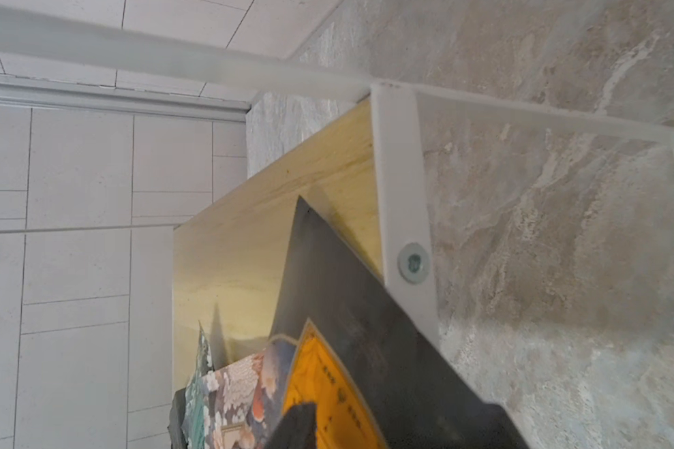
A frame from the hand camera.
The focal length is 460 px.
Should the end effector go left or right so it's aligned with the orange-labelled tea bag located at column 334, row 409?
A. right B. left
B.

